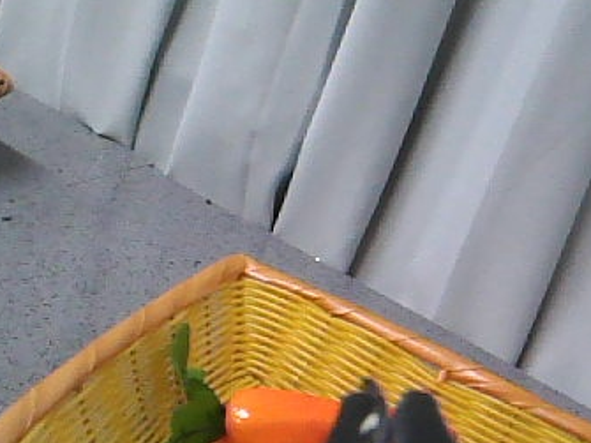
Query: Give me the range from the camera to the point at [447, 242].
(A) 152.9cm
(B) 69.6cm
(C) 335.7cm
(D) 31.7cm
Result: (B) 69.6cm
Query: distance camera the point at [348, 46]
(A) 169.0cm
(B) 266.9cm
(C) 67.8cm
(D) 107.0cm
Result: (C) 67.8cm
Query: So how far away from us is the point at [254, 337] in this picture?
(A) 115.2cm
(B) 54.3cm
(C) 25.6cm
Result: (B) 54.3cm
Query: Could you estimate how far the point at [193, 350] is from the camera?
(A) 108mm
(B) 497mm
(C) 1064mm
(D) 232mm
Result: (B) 497mm
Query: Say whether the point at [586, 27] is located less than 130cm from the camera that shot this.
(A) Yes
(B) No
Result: (A) Yes
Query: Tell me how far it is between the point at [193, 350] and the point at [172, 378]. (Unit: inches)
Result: 1.1in
